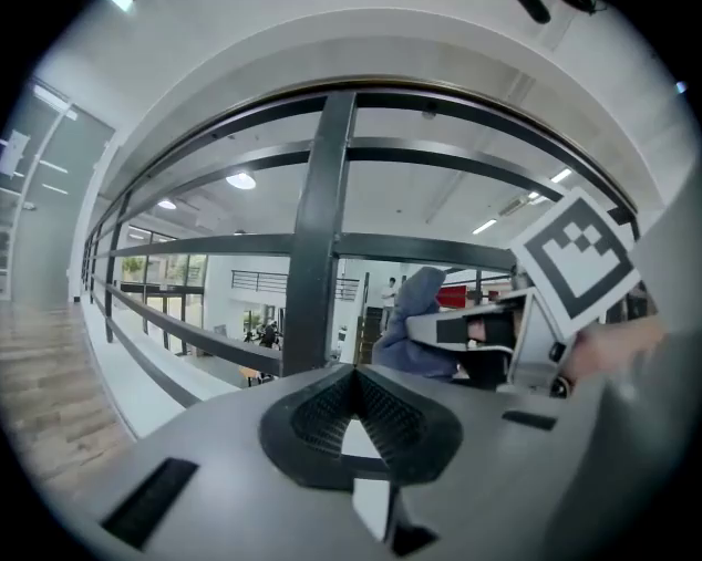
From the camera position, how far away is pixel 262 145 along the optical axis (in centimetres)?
302.7

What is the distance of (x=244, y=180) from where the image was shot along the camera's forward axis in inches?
92.77

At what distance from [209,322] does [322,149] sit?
9007mm

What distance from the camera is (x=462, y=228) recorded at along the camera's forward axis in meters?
5.867

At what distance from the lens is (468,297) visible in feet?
6.904

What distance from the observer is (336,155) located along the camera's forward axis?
9.08 inches

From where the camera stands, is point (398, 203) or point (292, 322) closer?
point (292, 322)

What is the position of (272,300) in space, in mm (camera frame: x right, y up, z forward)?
(-3466, -880, 7041)

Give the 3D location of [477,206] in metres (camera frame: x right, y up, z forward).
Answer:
(3.994, 2.373, 4.290)

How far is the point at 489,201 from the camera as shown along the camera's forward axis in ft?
12.658

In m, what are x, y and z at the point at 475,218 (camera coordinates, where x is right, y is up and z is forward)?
(4.458, 2.252, 4.990)

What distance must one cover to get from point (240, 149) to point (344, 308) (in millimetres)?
6061

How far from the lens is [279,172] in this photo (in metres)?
4.003

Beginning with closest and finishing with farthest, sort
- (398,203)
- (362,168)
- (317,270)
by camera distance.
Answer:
(317,270) → (362,168) → (398,203)

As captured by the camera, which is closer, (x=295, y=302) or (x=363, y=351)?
(x=295, y=302)

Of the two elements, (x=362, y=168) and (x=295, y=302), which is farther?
(x=362, y=168)

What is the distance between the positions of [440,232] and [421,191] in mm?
2268

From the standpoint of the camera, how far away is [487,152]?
227.1 cm

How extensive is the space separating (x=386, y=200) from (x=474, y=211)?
9.908ft

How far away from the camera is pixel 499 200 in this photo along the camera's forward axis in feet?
11.860

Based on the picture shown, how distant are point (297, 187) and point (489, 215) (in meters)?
6.415

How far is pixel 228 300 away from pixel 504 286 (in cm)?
984.1

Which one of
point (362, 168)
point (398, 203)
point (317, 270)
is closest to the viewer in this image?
point (317, 270)
